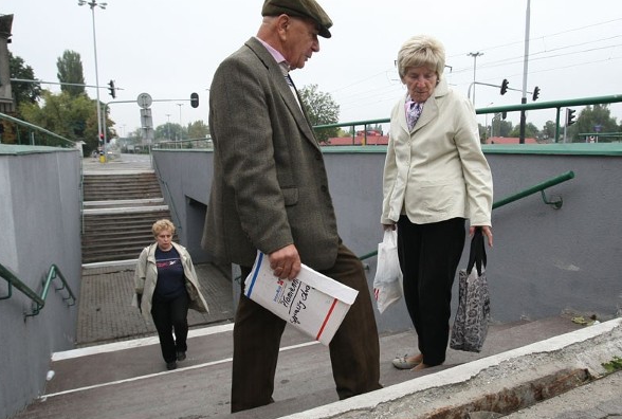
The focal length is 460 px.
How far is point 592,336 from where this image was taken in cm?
204

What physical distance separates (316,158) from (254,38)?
53cm

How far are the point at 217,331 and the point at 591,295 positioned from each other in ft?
17.3

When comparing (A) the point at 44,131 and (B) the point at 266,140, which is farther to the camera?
(A) the point at 44,131

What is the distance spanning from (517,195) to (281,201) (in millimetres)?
2304

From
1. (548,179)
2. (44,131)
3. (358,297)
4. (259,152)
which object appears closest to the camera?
(259,152)

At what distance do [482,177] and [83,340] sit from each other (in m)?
9.32

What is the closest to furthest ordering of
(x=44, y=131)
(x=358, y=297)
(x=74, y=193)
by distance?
(x=358, y=297) → (x=44, y=131) → (x=74, y=193)

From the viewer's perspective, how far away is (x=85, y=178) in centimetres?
1971

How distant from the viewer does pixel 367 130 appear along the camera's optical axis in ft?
21.2

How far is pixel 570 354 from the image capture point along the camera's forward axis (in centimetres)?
192

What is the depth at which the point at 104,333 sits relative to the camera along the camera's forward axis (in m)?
9.70

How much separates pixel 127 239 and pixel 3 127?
11.3 metres

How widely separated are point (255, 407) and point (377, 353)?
592 mm

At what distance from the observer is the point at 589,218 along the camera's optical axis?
9.60ft

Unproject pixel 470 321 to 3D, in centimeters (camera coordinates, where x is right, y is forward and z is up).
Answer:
(78, 224, -54)

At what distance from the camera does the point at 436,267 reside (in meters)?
2.33

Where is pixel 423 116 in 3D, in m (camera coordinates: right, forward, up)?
(0.57, 2.34, 0.47)

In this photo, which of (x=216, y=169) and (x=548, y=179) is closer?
(x=216, y=169)

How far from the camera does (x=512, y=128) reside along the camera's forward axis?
412cm

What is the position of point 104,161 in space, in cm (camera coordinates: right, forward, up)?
(-1526, 3425, 355)

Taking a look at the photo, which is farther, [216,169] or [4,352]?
[4,352]

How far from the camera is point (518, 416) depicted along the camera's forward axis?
165 cm
